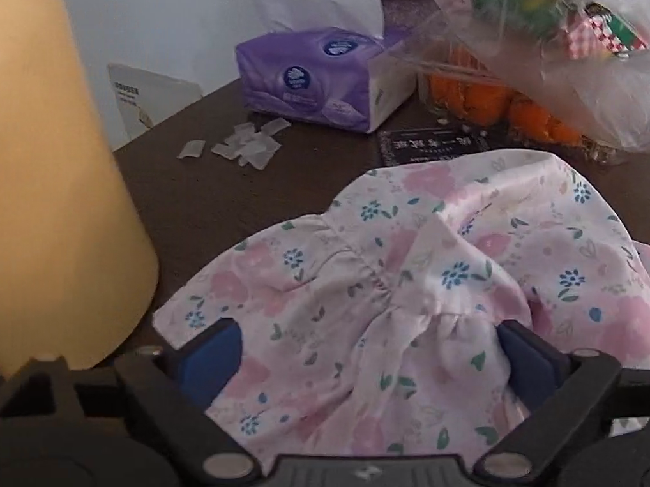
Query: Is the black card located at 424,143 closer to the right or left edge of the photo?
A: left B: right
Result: B
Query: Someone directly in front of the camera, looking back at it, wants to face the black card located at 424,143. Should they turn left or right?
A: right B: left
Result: B
